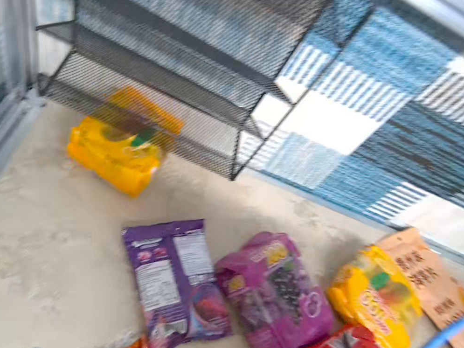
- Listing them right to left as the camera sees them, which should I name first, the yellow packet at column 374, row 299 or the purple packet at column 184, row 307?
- the yellow packet
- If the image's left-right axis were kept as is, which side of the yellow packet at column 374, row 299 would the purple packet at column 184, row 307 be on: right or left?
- left
